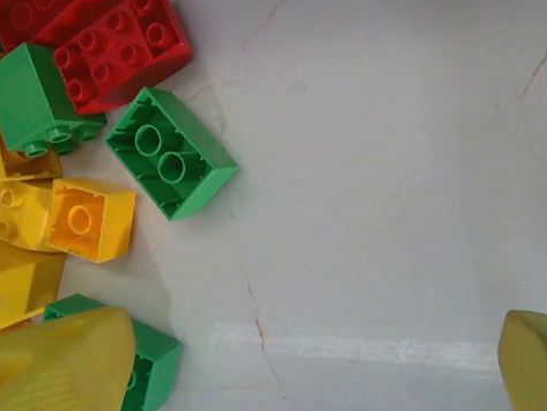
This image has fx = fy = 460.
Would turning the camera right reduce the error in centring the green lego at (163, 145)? no
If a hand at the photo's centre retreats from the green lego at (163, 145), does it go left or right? right
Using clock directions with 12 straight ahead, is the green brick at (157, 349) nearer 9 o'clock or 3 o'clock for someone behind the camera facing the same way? 9 o'clock
